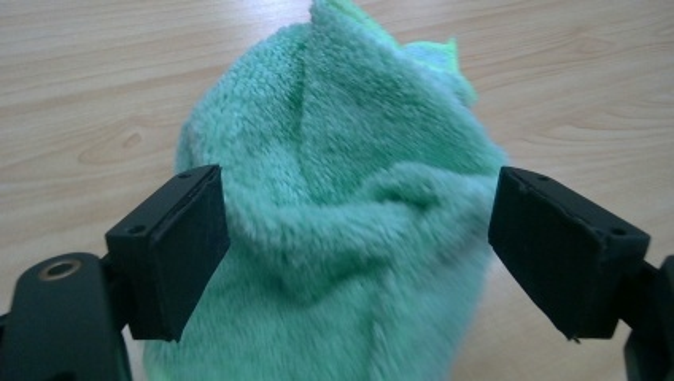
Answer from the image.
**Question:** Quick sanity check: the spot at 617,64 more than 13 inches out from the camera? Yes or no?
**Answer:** No

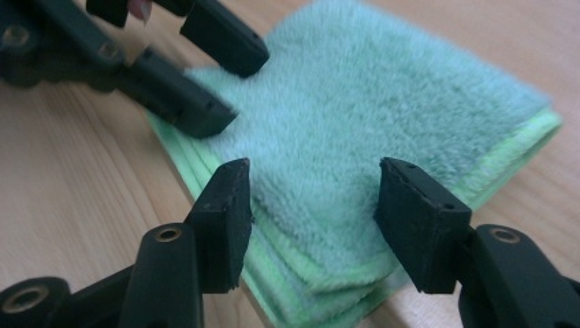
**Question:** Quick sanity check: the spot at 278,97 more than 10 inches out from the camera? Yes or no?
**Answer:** No

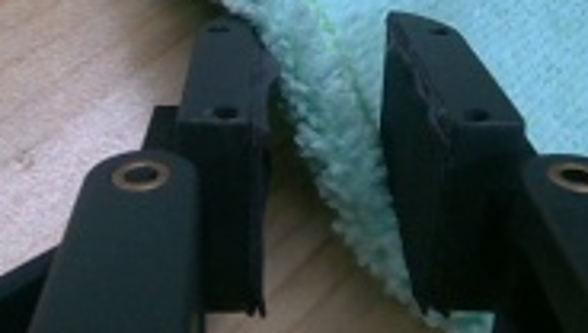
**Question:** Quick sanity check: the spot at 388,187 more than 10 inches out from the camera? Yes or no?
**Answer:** No

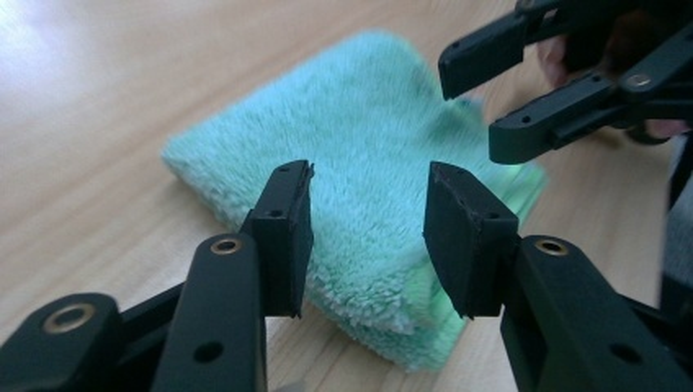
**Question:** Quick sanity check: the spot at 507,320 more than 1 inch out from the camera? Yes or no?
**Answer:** Yes

